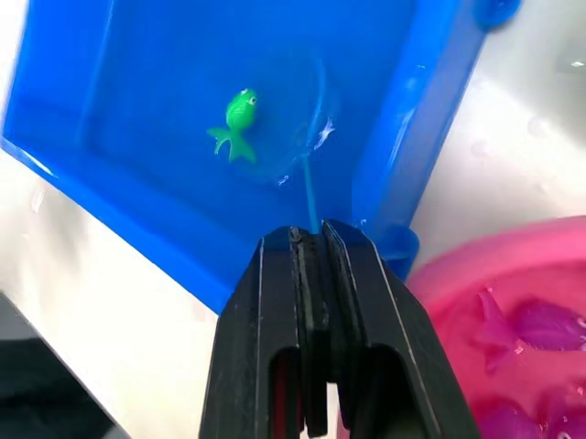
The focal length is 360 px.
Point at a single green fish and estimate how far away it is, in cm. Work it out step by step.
Location: (235, 120)
Endpoints: (231, 161), (233, 97)
Apparent size = sqrt((233 - 231)^2 + (161 - 97)^2) = 64 px
Physical size ≈ 3.2 cm
Depth = focal length * physical size / apparent size = 360 * 3.2 / 64 = 18.0 cm
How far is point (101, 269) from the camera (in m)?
0.326
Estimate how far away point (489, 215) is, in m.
0.147
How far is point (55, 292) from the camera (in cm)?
37.4
